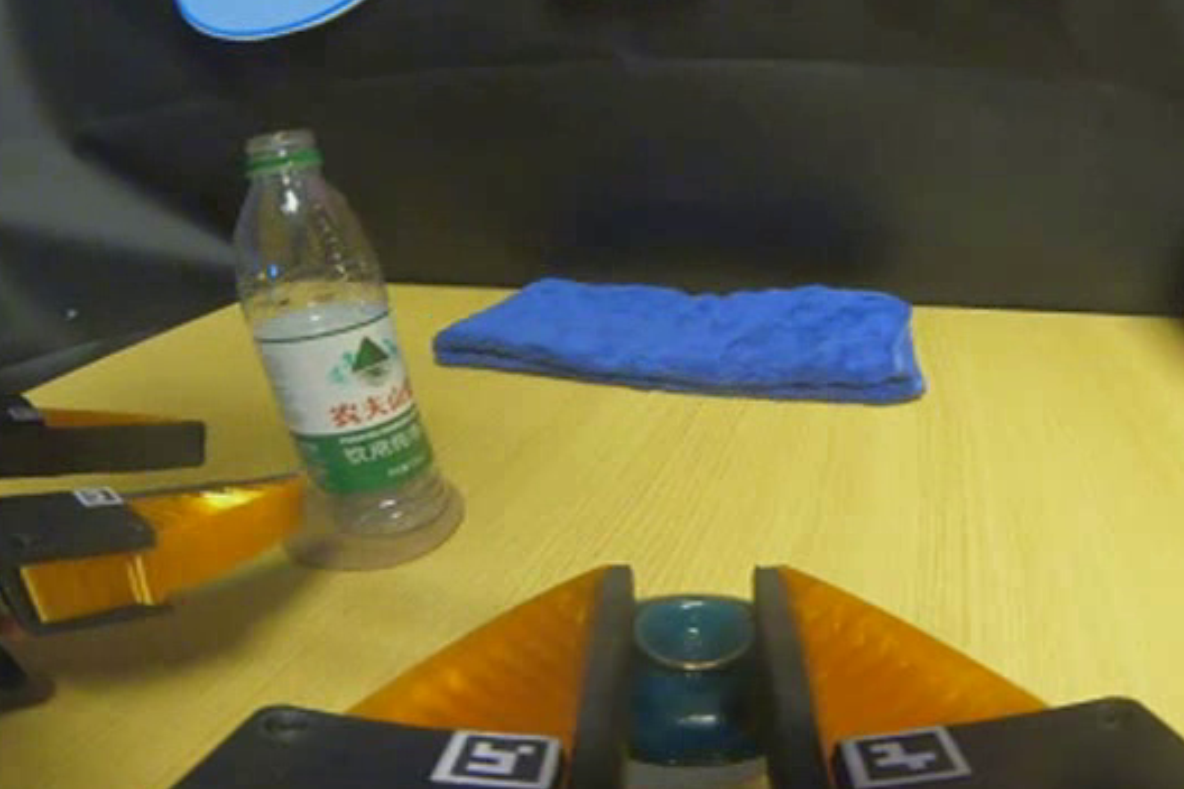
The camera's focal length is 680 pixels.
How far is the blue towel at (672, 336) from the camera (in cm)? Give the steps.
Physical size ≈ 32.1 cm
Edge pixels: (450, 325), (912, 348)
Apparent size = √((912 − 450)² + (348 − 325)²) = 463 px
Depth = focal length × physical size ÷ apparent size = 680 × 32.1 ÷ 463 = 47.1 cm
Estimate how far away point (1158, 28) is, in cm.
33.1
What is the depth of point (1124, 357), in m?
0.427
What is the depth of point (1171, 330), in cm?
46.1
